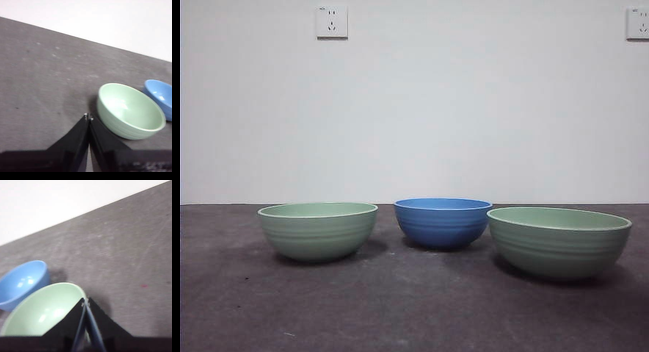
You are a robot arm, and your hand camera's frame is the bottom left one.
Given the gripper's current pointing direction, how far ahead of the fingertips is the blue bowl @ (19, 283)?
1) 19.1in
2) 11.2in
2)
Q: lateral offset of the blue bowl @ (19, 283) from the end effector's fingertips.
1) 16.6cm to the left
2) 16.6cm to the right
1)
